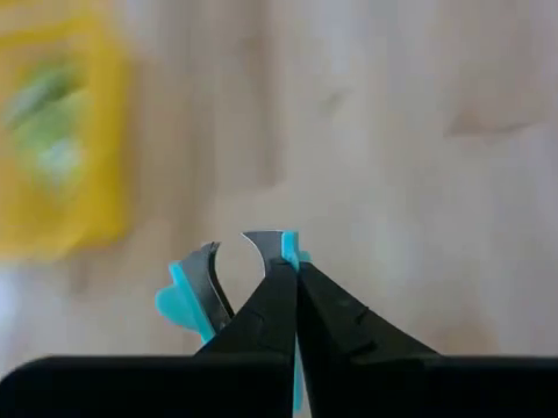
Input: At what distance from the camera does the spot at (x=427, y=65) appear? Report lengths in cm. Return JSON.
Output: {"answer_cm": 21.5}
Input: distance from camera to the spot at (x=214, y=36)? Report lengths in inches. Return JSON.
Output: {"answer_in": 9.6}
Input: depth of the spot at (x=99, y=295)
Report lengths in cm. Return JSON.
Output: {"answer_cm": 21.9}
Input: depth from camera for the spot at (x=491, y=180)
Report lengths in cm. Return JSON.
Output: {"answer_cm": 19.6}
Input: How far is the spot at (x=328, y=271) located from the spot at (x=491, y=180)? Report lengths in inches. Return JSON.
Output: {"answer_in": 3.7}
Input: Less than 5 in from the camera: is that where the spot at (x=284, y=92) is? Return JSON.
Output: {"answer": false}
